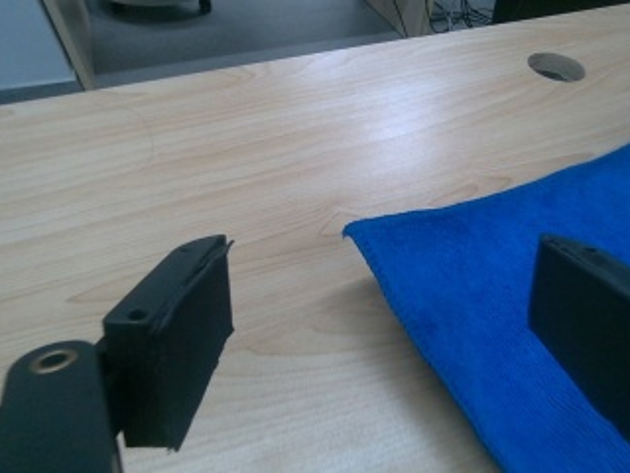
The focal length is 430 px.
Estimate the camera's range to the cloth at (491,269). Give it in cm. 21.5
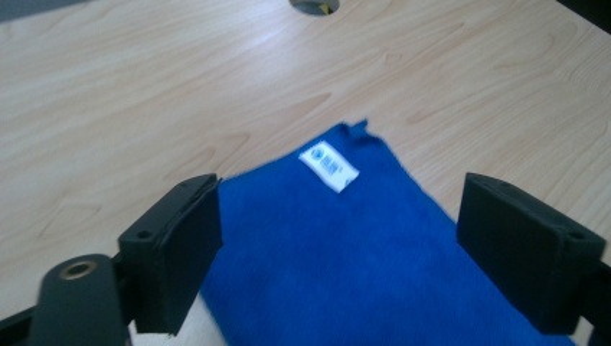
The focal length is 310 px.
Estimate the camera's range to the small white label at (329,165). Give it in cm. 20.2
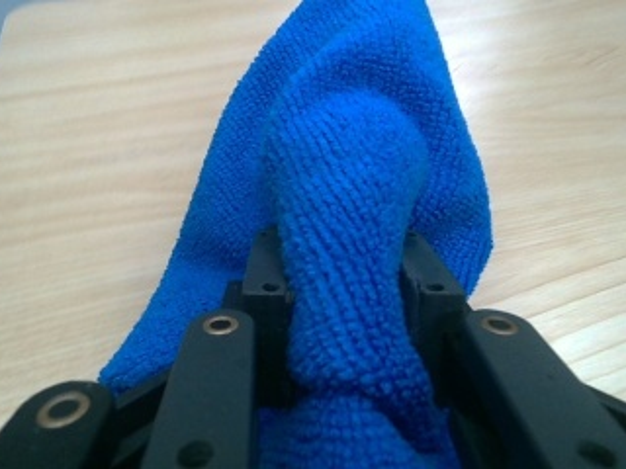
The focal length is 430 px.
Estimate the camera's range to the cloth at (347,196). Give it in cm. 8.7
